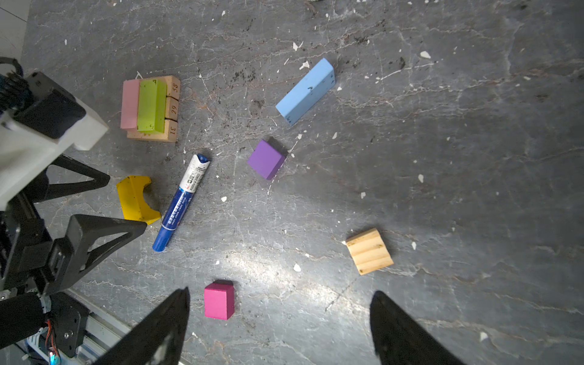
(1) Relative distance to fingertips: is the purple cube at pixel (266, 160) or the tan cube at pixel (366, 246) closer?
Solution: the tan cube
(2) How far left or right should I steer the arm to line up with the magenta cube at pixel (220, 293)?
Solution: 0.065 meters left
